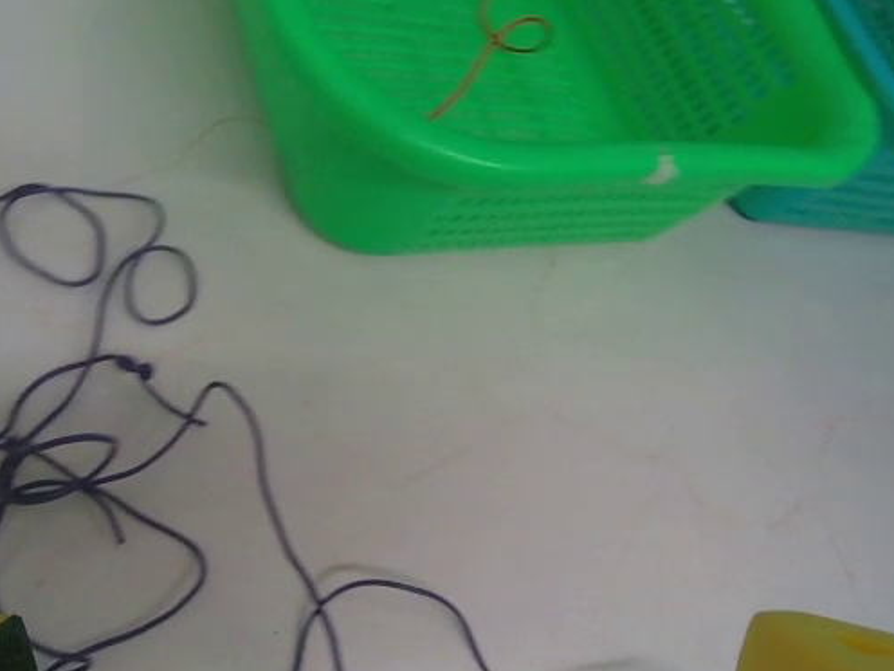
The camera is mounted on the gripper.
When the knot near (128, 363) is dragged toward the photo's centre, which side of it trails, left or right?
(A) right
(B) left
(B)
Turn this picture through a half turn: is the knot then on the right or left of it?
(A) left
(B) right
(B)
